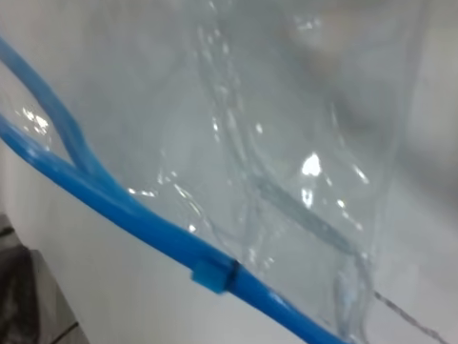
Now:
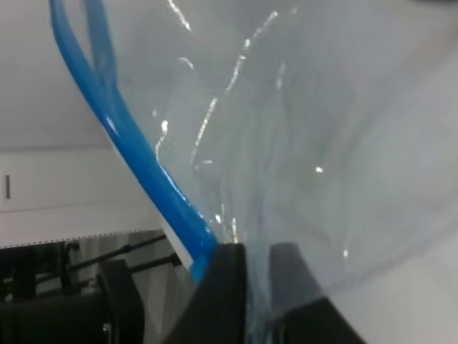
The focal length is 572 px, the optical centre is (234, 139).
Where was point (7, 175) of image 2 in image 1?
out of view
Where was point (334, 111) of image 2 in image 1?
[136, 74]
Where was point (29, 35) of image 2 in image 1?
out of view
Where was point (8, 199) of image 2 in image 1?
out of view
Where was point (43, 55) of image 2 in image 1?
out of view
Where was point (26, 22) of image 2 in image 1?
out of view
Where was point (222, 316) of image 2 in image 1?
on the gripper
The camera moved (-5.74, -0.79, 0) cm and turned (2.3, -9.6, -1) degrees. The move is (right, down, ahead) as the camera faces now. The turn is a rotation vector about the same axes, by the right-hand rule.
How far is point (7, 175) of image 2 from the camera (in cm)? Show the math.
In image 1: out of view, so can't triangulate
Estimated depth ~ 136.5 cm
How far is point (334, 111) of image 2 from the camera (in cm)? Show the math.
In image 1: (136, 74)
Lens distortion: small
With the camera's turn undone = (136, 74) rotated by (-2.3, 9.6, 1) degrees = (234, 97)
Disparity in x = 234 - 334 = -100 px
Pixels from centre = 234 - 234 = 0 px
Depth = (focal length * move right - pixels from centre * move ahead) / disparity = (572 * (-5.74) - 0 * 0) / (-100) = (-3283.28 - 0) / (-100) = -3283.28 / (-100) = 32.8 cm
